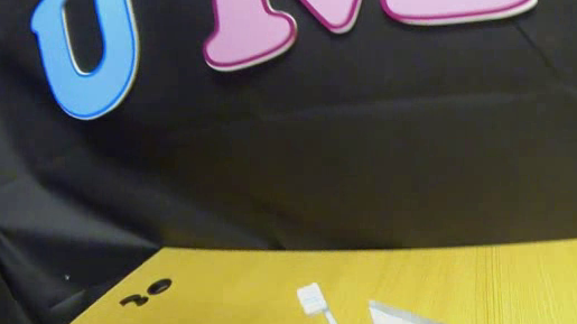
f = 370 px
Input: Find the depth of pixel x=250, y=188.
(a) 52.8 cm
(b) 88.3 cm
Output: (a) 52.8 cm
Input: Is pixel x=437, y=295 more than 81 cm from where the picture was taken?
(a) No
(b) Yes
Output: (a) No
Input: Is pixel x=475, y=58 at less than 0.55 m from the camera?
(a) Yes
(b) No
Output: (a) Yes
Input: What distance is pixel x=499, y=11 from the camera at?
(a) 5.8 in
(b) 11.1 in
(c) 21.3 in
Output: (b) 11.1 in
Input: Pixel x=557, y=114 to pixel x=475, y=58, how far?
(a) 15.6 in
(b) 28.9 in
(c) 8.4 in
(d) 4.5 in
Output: (d) 4.5 in
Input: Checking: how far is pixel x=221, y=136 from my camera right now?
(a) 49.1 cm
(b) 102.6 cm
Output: (a) 49.1 cm
